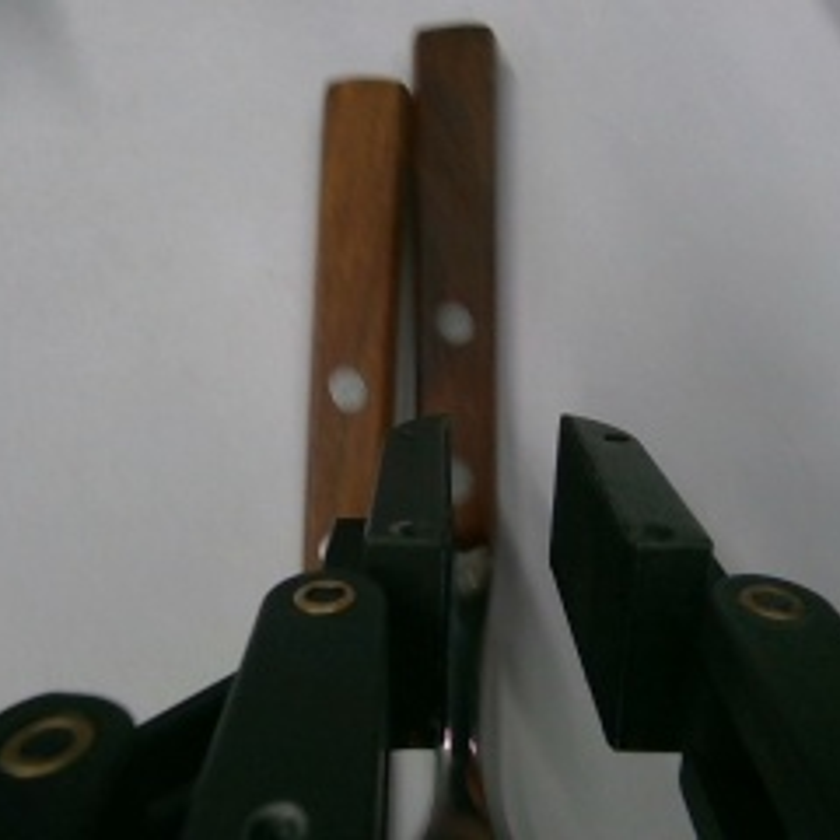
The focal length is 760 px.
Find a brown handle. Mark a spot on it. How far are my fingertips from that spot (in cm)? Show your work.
Where the fingertips would meet: at (486, 464), depth ≈ 11.2 cm
Brown handle: at (369, 103), depth ≈ 14.1 cm
Ahead = object depth − fingertip depth = 14.1 − 11.2 = 2.9 cm
Right of the fingertips ≈ -1.9 cm
Down from the fingertips ≈ -6.5 cm
Distance = √(ahead² + right² + down²) = √(2.9² + (-1.9)² + (-6.5)²) = 7.4 cm
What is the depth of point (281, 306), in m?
0.140
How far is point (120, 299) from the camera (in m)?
0.141
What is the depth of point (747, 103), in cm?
14.7
